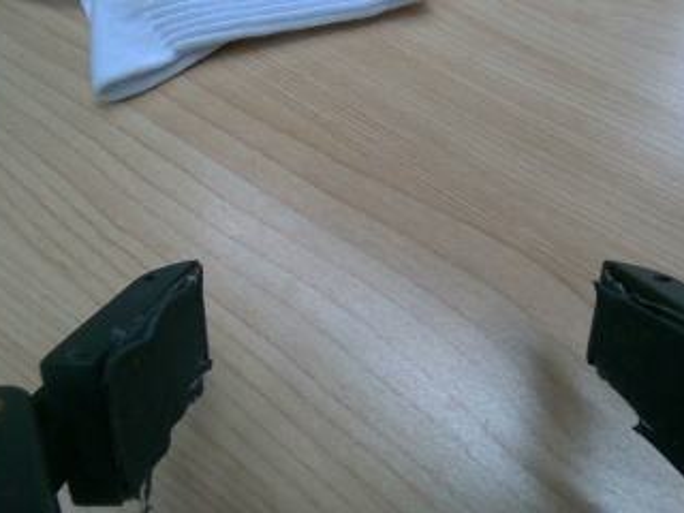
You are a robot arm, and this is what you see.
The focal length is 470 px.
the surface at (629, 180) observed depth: 135 mm
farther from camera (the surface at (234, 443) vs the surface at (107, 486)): the surface at (234, 443)
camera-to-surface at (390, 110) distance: 156 mm
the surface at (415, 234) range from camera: 133 mm
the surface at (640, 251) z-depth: 124 mm
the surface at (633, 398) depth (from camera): 79 mm
